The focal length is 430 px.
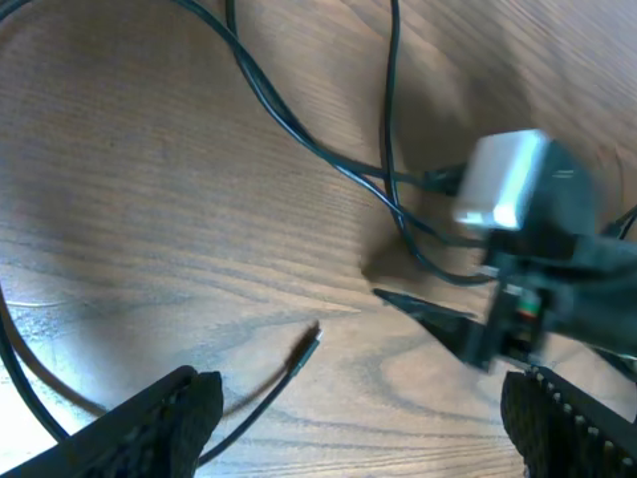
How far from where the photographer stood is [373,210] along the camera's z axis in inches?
11.40

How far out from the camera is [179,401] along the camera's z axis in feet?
0.29

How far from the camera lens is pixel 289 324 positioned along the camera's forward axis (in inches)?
10.41

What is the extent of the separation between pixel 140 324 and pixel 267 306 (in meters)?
0.07

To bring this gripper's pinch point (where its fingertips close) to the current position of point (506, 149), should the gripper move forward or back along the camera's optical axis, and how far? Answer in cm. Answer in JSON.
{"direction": "forward", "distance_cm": 6.5}

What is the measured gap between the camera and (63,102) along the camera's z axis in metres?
0.21

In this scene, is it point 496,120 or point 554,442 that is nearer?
point 554,442

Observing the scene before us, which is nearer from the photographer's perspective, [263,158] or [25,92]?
[25,92]

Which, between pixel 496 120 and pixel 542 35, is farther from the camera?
pixel 542 35

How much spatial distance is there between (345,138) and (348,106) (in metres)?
0.02

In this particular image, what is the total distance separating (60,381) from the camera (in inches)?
8.44

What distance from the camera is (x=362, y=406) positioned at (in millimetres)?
289

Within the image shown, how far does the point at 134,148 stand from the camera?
8.91 inches

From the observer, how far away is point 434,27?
311 millimetres

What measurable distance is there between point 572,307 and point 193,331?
193mm

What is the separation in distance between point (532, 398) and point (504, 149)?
0.344 feet

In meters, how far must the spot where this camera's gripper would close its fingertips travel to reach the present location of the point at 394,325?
0.21

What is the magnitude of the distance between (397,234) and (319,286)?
0.07 meters

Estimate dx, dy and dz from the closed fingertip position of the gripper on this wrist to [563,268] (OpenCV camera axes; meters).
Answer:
(0.105, -0.020, 0.095)

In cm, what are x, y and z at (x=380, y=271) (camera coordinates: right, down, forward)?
(4.3, 2.2, 29.3)

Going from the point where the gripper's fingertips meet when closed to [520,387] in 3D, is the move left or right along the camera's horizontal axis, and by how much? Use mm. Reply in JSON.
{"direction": "right", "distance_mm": 37}

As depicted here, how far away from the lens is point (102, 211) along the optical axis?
221 millimetres

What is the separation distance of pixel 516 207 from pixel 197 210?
163 millimetres

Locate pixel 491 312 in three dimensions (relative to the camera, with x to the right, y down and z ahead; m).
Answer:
(0.083, 0.035, 0.199)

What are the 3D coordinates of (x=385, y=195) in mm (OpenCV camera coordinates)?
(45, -29, 286)

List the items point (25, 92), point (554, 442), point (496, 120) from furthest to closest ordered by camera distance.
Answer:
point (496, 120), point (25, 92), point (554, 442)

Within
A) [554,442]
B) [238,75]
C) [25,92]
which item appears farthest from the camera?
[238,75]
